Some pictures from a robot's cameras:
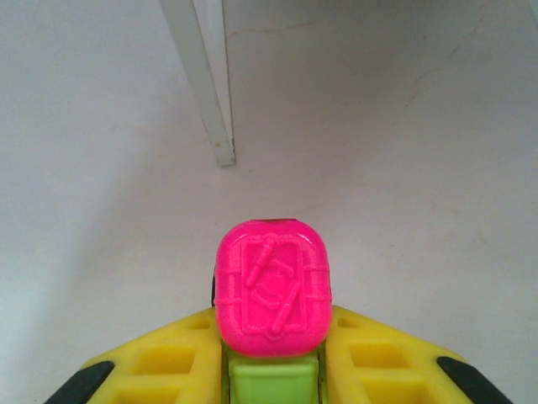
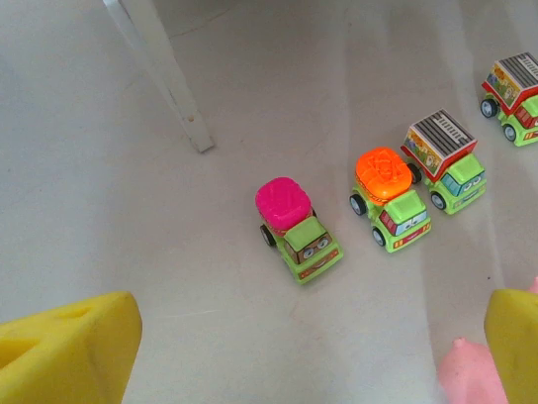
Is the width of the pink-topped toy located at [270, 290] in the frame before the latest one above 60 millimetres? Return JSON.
{"answer": false}
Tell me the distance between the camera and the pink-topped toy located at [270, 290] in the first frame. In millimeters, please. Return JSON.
{"answer_mm": 70}
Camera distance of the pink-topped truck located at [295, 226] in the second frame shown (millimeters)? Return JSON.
{"answer_mm": 197}
